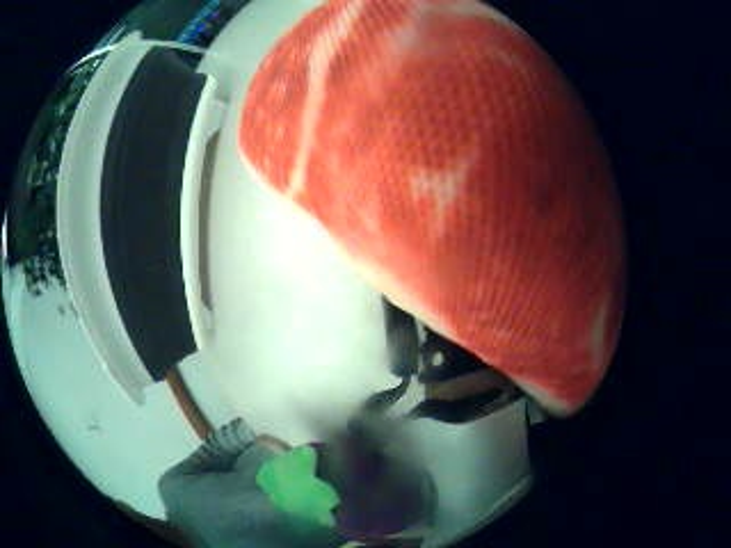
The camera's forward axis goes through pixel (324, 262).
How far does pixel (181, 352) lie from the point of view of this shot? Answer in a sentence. I'd say 15 centimetres.
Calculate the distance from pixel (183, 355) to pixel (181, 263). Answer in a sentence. The distance is about 11 centimetres.
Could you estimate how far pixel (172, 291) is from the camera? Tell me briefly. Close to 13 centimetres.
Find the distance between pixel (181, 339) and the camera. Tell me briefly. Roughly 15 centimetres.
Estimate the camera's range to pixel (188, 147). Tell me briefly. 10 centimetres, roughly.
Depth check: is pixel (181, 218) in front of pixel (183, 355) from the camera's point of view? yes
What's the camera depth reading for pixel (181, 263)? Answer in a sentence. It's 13 centimetres away.
